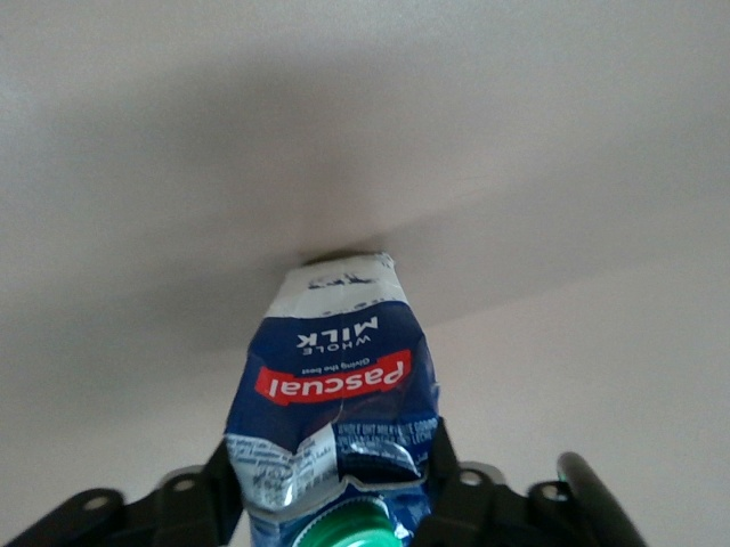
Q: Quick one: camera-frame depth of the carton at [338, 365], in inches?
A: 6.3 in
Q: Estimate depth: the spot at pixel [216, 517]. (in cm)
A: 10.6 cm
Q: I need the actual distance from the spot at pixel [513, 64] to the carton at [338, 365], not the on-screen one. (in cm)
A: 20.6 cm
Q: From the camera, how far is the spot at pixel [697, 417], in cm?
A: 40.8 cm
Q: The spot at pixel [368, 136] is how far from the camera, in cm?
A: 27.1 cm
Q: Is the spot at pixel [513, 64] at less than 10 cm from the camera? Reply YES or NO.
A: NO
